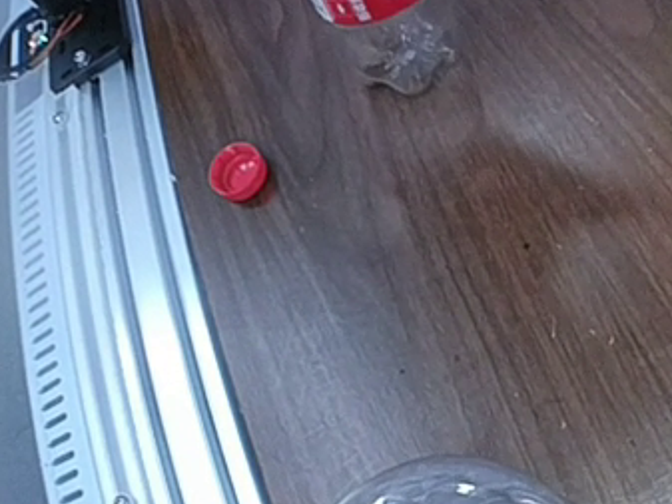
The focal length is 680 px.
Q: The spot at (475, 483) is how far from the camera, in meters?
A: Approximately 0.131 m.
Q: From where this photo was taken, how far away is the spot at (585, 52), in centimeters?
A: Approximately 32.3 cm.
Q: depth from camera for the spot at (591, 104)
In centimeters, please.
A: Approximately 31.1 cm.
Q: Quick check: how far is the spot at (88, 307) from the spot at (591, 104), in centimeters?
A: Approximately 29.3 cm.
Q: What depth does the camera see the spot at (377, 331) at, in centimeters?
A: Approximately 30.5 cm.
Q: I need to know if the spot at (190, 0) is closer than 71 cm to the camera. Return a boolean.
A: True
